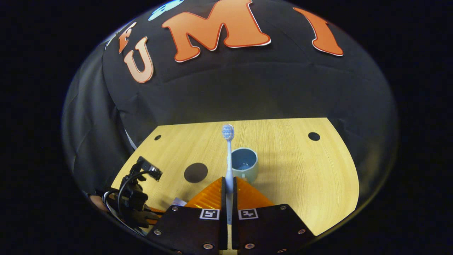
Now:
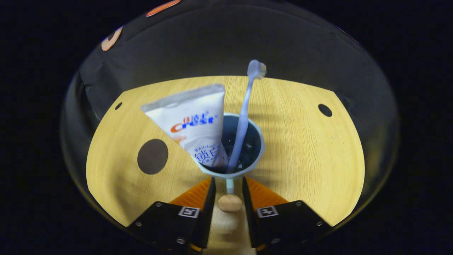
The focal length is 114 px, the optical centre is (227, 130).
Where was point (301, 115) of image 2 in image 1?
[292, 143]
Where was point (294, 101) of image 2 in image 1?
[289, 134]
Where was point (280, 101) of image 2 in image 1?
[278, 136]
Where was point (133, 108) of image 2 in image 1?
[175, 141]
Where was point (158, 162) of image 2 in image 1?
[200, 175]
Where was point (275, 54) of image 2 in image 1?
[272, 102]
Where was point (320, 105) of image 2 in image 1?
[310, 133]
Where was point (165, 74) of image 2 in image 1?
[199, 118]
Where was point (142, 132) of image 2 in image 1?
[187, 158]
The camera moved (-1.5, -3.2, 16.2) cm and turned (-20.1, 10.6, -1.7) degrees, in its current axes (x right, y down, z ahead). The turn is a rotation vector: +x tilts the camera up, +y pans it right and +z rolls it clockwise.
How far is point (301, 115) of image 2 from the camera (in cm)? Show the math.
Same point in image 1: (292, 143)
Lens distortion: too large to triangulate
Estimated depth ≈ 23.4 cm
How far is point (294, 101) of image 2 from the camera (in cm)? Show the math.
Same point in image 1: (289, 134)
Lens distortion: too large to triangulate
Estimated depth ≈ 26.2 cm
